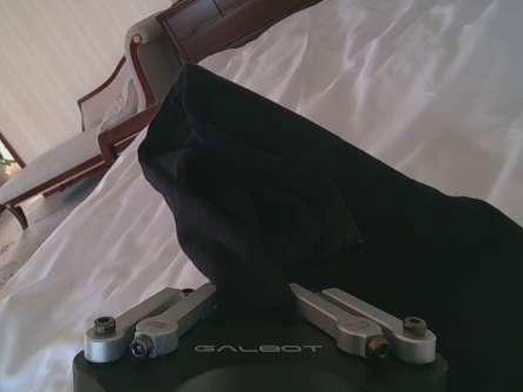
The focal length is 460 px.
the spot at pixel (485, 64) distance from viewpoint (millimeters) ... 521
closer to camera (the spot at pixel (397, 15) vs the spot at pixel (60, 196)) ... spot at pixel (397, 15)
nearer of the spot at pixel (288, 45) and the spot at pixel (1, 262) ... spot at pixel (288, 45)
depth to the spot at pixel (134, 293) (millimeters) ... 496
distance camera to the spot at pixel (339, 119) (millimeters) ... 594
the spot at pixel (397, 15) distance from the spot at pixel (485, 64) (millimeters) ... 413
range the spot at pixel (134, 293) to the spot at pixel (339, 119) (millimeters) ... 324
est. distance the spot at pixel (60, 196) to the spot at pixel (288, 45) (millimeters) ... 3464
